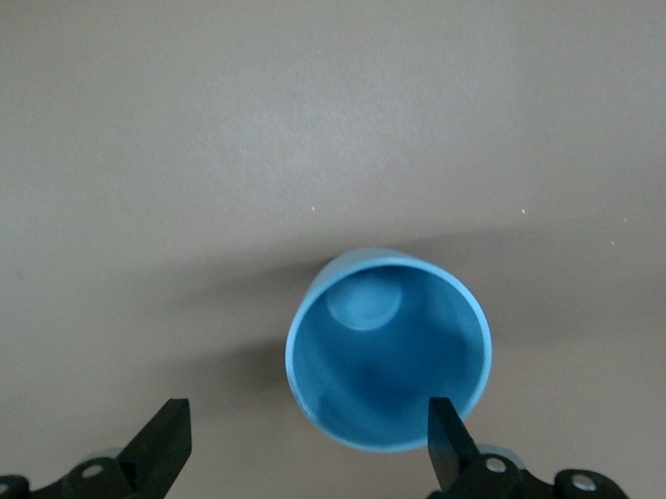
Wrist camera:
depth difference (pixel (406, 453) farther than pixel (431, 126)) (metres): 0.04
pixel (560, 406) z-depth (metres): 0.27
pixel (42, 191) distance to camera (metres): 0.23
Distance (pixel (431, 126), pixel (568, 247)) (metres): 0.11
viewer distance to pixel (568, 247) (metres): 0.25
